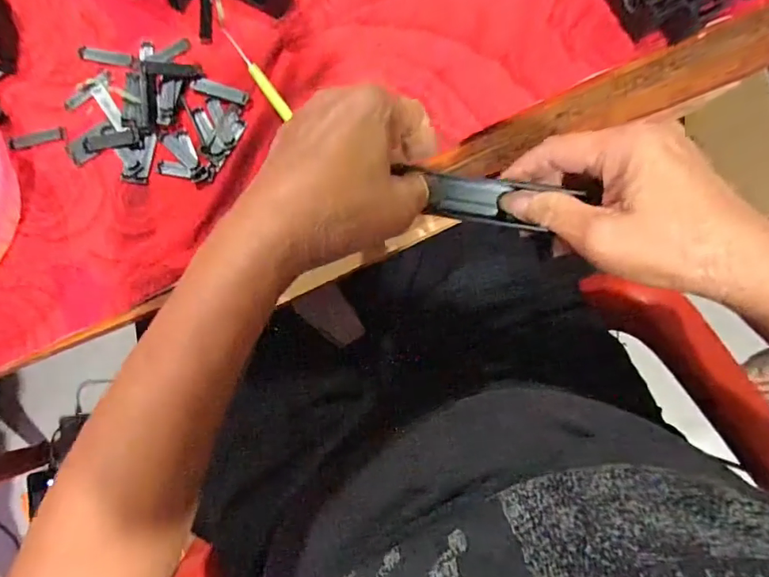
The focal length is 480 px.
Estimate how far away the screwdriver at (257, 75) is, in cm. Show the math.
Edge pixels: (222, 28), (290, 120)
Actual size across the view ≈ 8.9 cm
Size in pixels = sqrt((290 - 222)^2 + (120 - 28)^2) = 114 px
Depth = focal length * actual size / size in pixels = 480 * 8.9 / 114 = 37.5 cm
